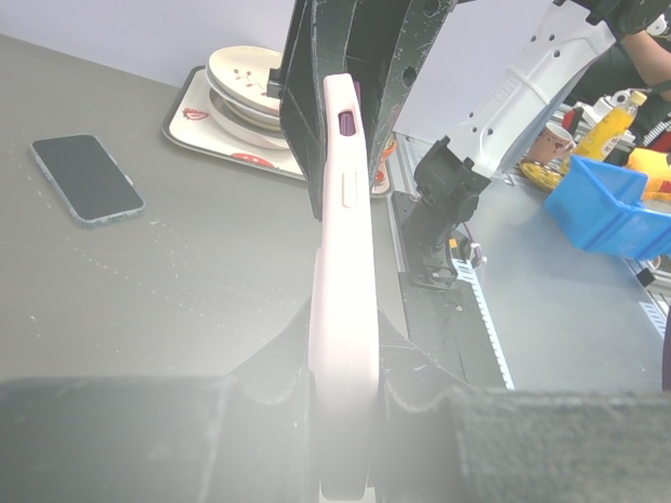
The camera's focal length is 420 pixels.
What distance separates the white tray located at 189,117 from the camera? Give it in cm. 64.3
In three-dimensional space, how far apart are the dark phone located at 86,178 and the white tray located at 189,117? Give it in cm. 20.8
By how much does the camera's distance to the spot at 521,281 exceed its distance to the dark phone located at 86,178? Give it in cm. 16.4
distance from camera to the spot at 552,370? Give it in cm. 53.3
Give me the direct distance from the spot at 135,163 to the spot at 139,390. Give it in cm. 57.6
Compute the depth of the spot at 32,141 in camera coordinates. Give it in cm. 51.0
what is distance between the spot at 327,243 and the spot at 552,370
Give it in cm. 54.4
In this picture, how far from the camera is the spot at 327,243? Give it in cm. 9.5
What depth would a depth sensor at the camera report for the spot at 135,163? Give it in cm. 54.3
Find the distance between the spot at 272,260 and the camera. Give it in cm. 50.8
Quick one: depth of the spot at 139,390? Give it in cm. 3.5
